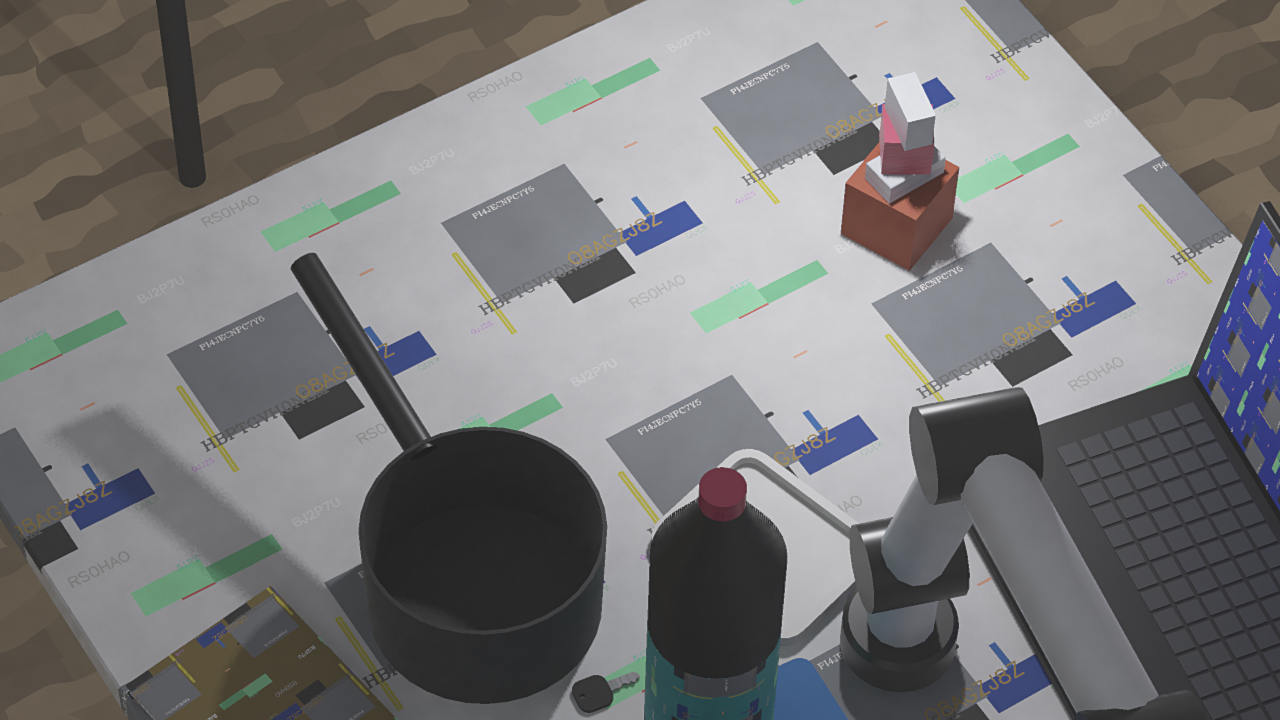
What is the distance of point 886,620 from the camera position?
2572 millimetres

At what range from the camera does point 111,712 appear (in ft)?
11.578

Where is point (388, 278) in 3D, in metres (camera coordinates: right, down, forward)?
(-0.188, -0.061, 2.817)

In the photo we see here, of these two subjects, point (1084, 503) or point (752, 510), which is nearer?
point (752, 510)

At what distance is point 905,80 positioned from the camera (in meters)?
2.743

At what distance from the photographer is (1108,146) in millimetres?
2904

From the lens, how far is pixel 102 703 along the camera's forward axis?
3535 millimetres

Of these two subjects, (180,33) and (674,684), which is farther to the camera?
(180,33)

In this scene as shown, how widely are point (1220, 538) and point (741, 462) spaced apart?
0.346 metres

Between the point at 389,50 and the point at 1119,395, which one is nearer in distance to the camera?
the point at 1119,395

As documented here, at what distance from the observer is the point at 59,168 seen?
391.1cm

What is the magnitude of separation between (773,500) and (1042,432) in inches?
8.02

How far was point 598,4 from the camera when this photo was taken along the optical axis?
4056 millimetres

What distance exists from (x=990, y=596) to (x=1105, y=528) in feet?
0.323

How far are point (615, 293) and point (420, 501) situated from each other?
0.252 metres

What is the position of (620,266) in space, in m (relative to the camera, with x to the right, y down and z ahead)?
(-0.015, -0.070, 2.827)

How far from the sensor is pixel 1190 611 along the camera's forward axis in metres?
2.641
